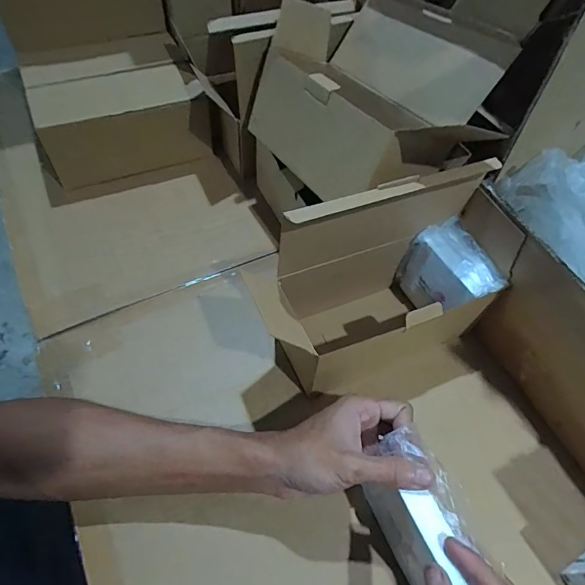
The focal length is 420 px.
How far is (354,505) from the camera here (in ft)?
1.253

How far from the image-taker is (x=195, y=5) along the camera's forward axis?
70.6 cm

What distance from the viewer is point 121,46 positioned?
590 millimetres

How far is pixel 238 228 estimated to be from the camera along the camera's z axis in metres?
0.565

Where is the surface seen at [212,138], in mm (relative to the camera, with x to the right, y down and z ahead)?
(-112, -216, 593)

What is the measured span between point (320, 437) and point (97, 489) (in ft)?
0.606

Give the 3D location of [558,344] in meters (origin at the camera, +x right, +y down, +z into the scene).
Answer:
(0.251, 0.049, 0.401)

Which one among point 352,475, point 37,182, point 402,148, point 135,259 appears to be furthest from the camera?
point 37,182

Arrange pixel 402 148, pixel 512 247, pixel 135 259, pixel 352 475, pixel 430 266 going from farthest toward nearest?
pixel 135 259 > pixel 430 266 > pixel 512 247 > pixel 402 148 > pixel 352 475

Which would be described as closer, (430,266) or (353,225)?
(353,225)

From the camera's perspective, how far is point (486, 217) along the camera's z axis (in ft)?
1.423

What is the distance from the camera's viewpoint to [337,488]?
0.311m

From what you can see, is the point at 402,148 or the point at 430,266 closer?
the point at 402,148

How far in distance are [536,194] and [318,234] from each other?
0.686ft

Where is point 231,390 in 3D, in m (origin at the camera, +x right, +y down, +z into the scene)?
(-0.064, 0.102, 0.441)

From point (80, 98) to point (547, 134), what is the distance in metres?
0.542

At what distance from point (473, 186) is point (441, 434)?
24.8cm

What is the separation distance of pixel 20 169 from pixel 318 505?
56.9 cm

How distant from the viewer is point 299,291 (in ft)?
1.450

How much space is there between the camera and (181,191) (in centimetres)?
59.0

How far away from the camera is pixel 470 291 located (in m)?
0.418

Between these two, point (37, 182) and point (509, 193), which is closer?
point (509, 193)

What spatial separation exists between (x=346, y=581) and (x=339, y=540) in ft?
0.096
